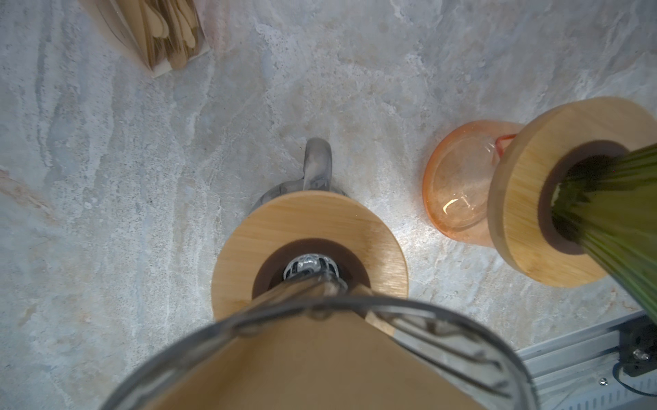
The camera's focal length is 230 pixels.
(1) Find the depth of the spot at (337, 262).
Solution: 114 millimetres
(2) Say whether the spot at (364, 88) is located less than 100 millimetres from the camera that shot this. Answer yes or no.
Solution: No
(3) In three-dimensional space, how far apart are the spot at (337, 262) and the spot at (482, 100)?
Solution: 208 millimetres
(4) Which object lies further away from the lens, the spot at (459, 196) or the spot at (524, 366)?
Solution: The spot at (524, 366)
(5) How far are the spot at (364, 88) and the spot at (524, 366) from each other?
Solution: 357 millimetres
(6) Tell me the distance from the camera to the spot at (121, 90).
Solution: 186 millimetres
